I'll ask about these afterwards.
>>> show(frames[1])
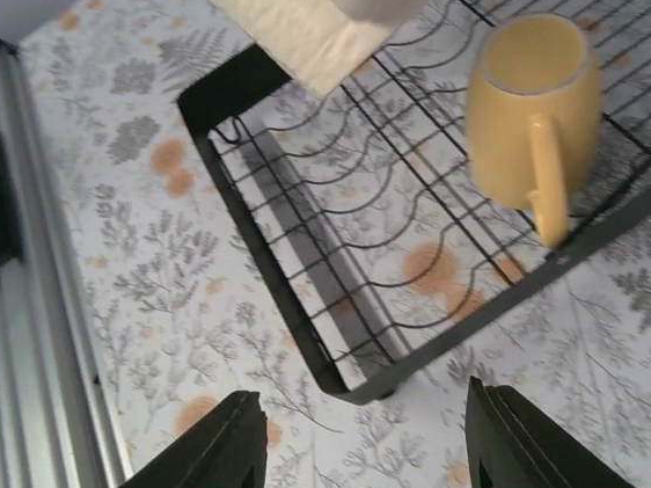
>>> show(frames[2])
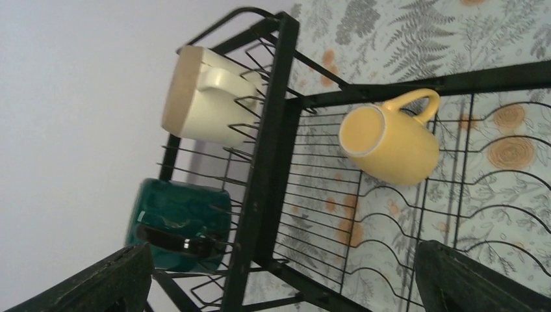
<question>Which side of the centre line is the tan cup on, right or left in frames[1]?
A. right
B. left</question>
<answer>A</answer>
